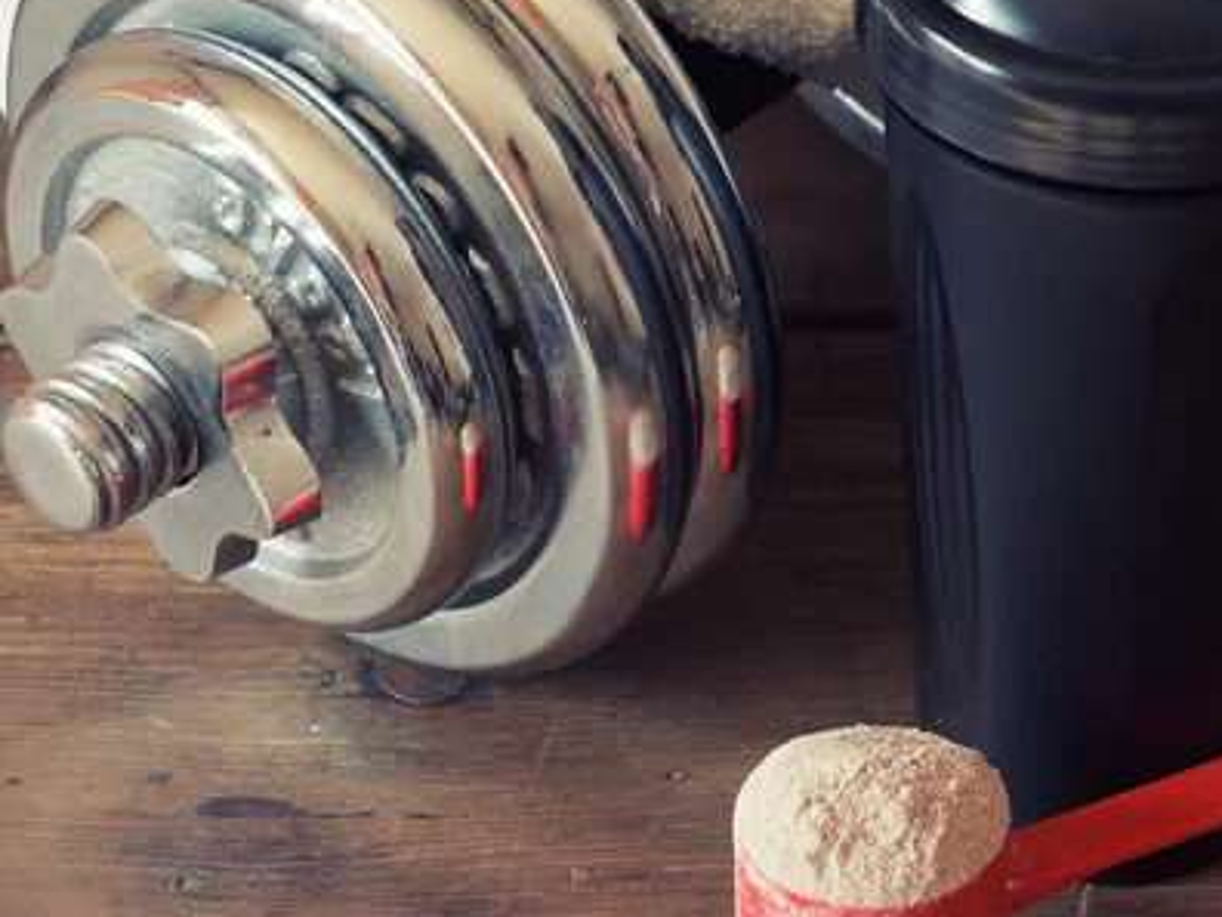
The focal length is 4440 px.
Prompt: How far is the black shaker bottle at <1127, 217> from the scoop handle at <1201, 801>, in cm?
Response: 12.7 cm

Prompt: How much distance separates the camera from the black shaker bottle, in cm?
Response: 74.6 cm

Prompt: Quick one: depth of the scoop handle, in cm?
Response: 81.4 cm

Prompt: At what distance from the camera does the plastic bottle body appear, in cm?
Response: 78.0 cm

